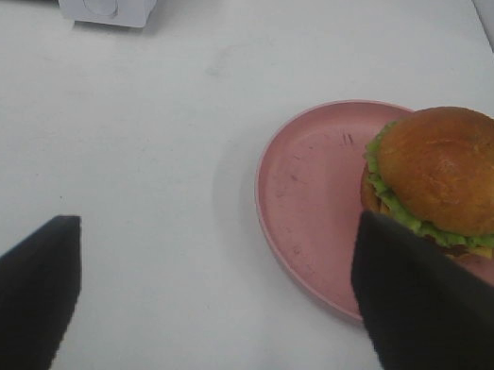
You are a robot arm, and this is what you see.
The off-center distance of the pink plate at x=312, y=190 from the gripper centerline is 3.4 inches right.
The off-center distance of the burger at x=444, y=176 from the gripper centerline is 6.1 inches right.
The camera sees the burger at x=444, y=176 at a depth of 12.6 inches.
The fingertips would come level with the pink plate at x=312, y=190 after a forward move of 10.2 inches.
